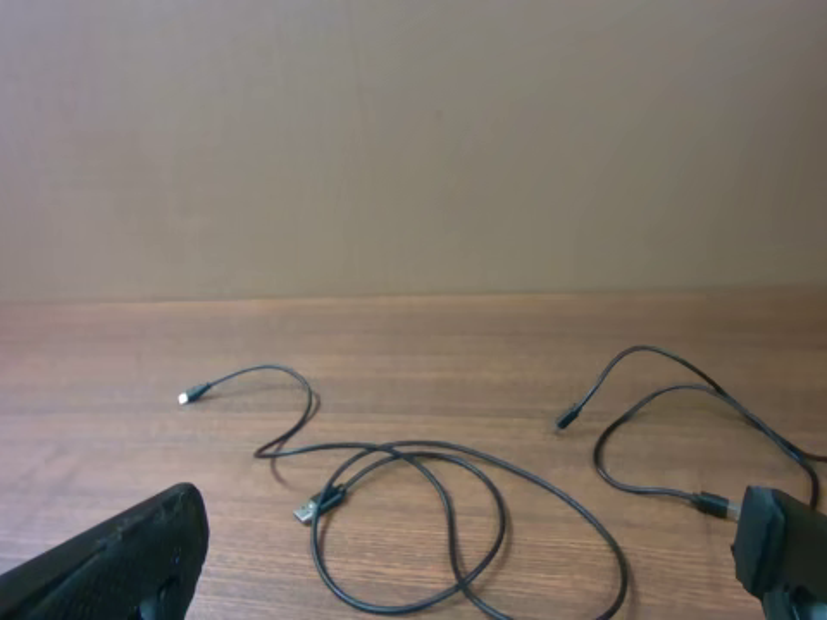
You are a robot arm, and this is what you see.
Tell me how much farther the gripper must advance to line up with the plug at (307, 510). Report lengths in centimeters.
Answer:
19.6
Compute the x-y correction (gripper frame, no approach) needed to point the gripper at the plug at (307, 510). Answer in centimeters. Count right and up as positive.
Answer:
-11.1, -19.3
